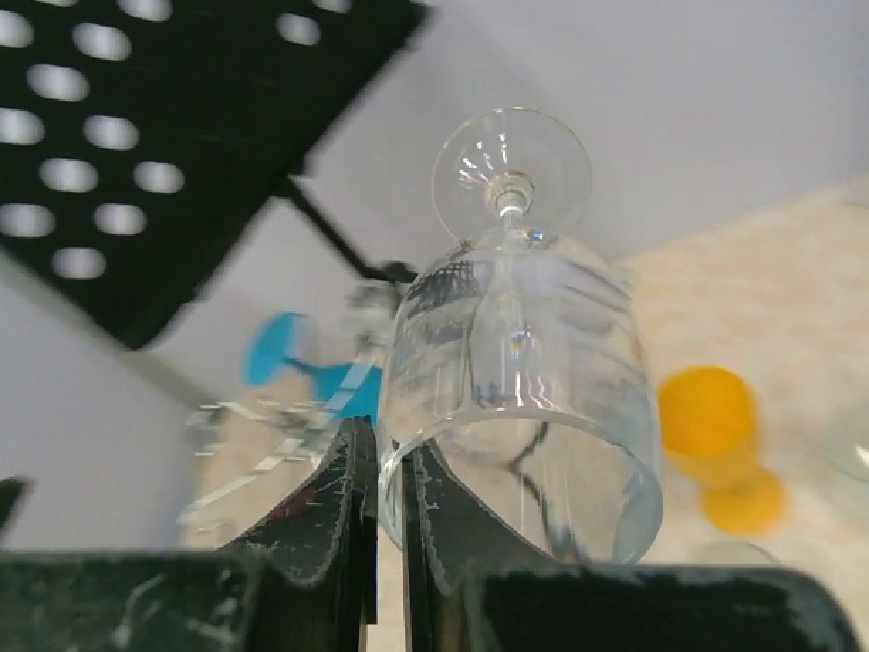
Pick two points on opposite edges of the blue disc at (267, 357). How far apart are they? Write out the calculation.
Physical size ~ 7.2 cm
Edges: (253, 385), (292, 313)
Size in pixels = sqrt((292 - 253)**2 + (385 - 313)**2) = 82 px
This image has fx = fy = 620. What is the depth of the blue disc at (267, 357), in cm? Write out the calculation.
Distance = focal length * physical size / size in pixels = 620 * 7.2 / 82 = 54.4 cm
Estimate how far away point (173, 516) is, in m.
1.09
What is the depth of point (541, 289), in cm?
14.8
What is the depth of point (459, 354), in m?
0.14
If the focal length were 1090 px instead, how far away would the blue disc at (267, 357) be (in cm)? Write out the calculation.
Distance = focal length * physical size / size in pixels = 1090 * 7.2 / 82 = 95.7 cm
